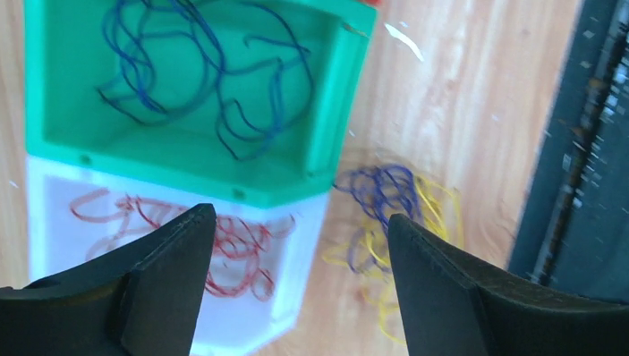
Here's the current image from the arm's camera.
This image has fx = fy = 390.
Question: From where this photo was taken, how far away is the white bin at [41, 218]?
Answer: 0.229 meters

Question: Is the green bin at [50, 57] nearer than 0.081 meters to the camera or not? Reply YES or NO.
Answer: NO

